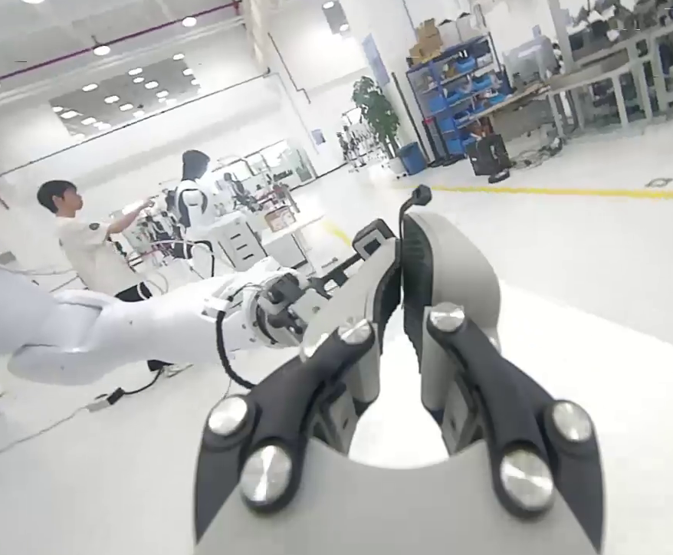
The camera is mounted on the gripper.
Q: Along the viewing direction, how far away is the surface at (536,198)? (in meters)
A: 2.49
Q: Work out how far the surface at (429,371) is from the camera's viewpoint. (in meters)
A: 0.09
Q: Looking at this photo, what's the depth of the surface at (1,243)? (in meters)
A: 6.50
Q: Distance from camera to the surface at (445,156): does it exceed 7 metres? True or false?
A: false
